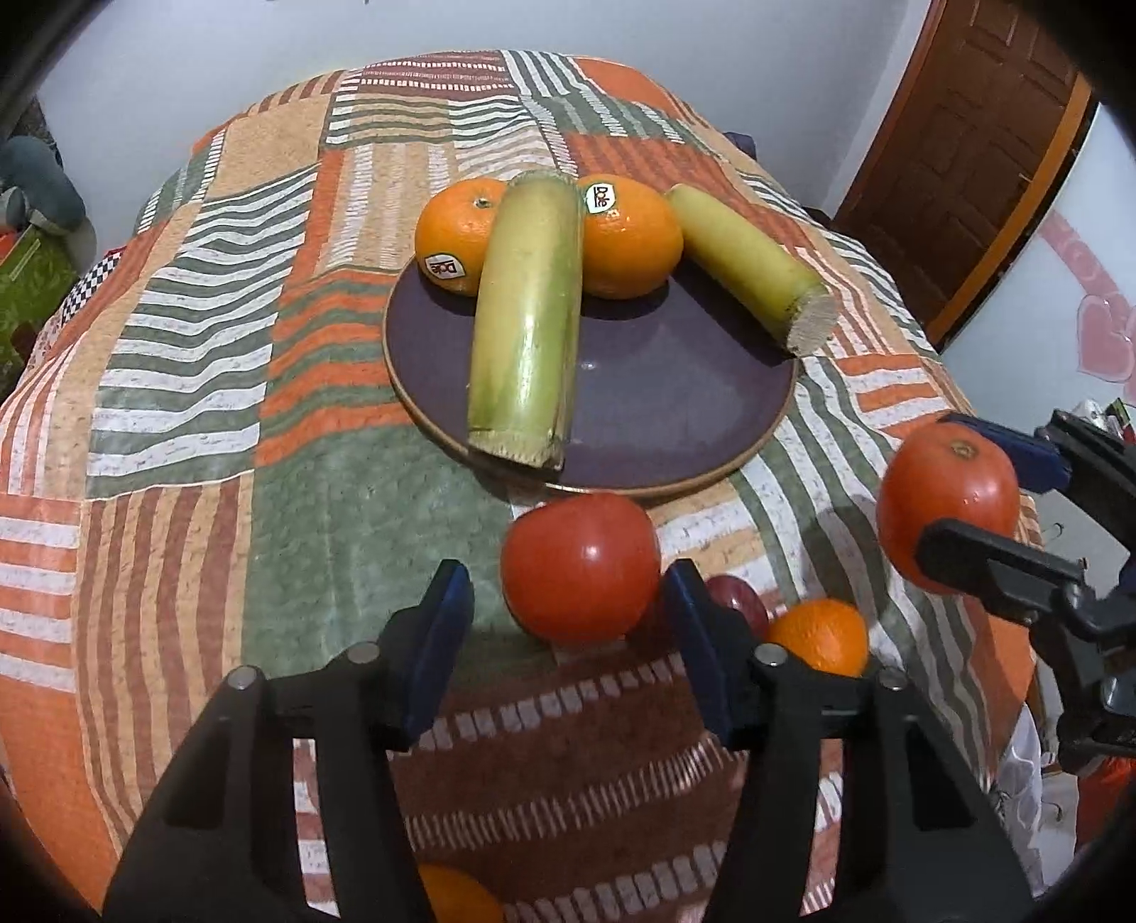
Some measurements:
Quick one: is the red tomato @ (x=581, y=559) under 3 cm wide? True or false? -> False.
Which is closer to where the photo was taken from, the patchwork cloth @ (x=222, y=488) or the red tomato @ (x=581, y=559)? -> red tomato
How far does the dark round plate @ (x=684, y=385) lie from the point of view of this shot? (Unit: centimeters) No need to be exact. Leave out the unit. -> 19
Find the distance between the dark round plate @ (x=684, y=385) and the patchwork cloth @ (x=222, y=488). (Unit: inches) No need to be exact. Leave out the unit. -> 8
